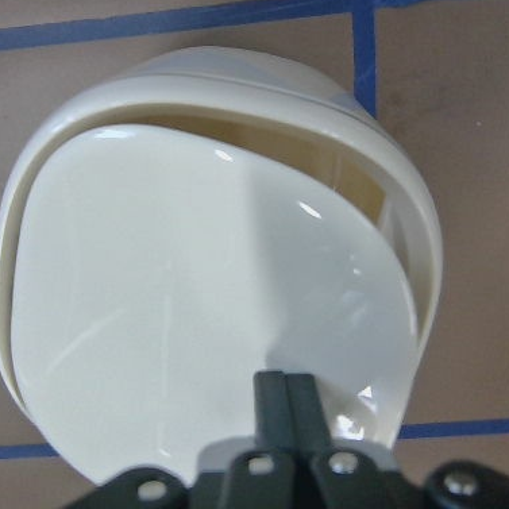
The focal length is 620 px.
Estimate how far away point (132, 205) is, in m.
0.162
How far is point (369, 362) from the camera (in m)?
0.169
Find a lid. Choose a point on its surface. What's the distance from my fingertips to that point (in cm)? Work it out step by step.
Where the fingertips would meet: at (285, 415), depth ≈ 16.0 cm
Lid: at (185, 265), depth ≈ 16.6 cm
Ahead = object depth - fingertip depth = 16.6 - 16.0 = 0.6 cm
Right of the fingertips ≈ -2.6 cm
Down from the fingertips ≈ -3.8 cm
Total distance = sqrt(ahead^2 + right^2 + down^2) = sqrt(0.6^2 + (-2.6)^2 + (-3.8)^2) = 4.6 cm
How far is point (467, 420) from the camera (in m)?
0.350
